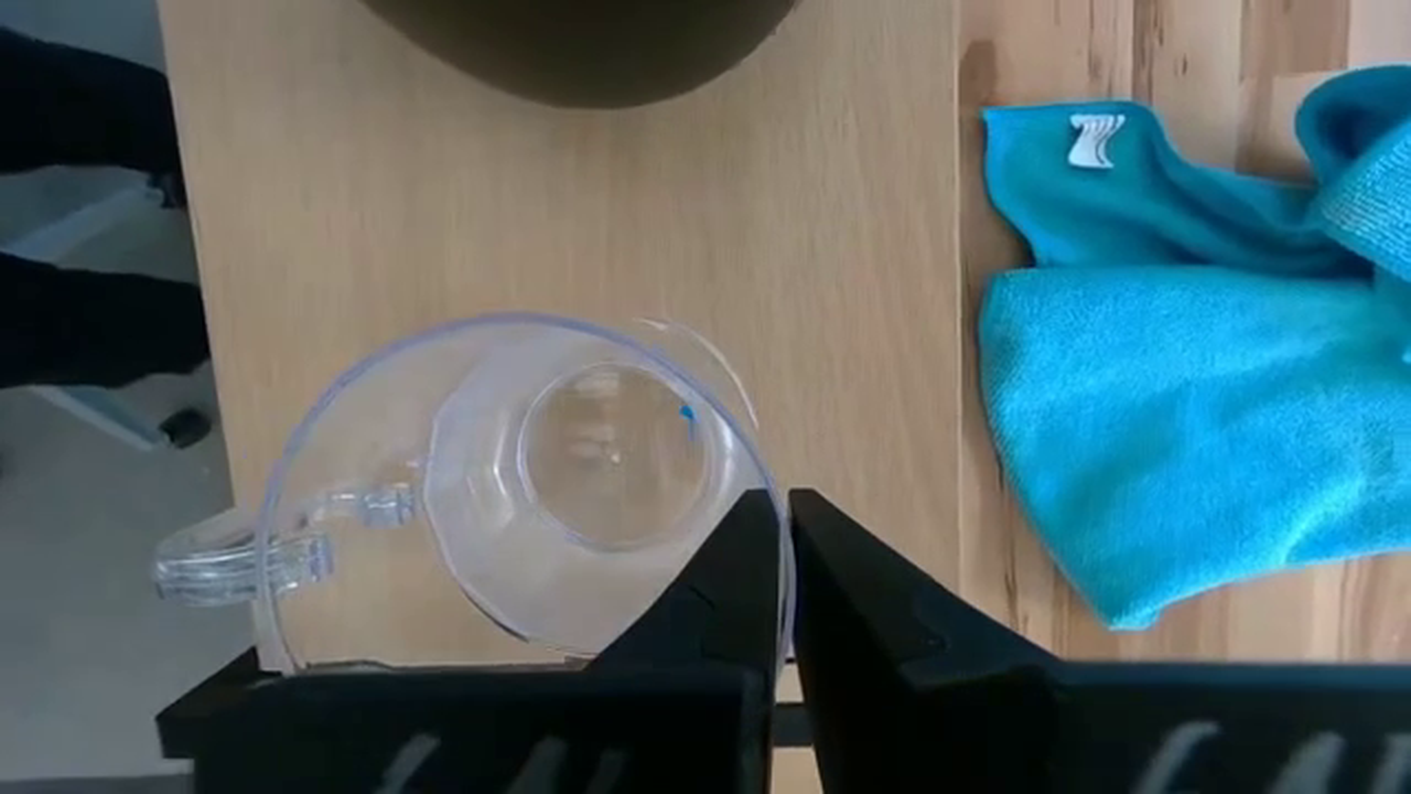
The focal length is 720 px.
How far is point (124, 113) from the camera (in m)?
0.86
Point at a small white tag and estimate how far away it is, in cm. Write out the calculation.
Position in the image: (1094, 129)
Opposite edges: (1094, 169), (1097, 116)
Apparent span = sqrt((1097 - 1094)**2 + (169 - 116)**2) = 53 px
True span ~ 2.1 cm
Depth = focal length * true span / apparent span = 720 * 2.1 / 53 = 28.5 cm
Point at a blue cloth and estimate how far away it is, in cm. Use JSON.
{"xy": [1198, 338], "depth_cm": 29.8}
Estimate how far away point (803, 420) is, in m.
0.19
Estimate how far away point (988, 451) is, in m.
0.33
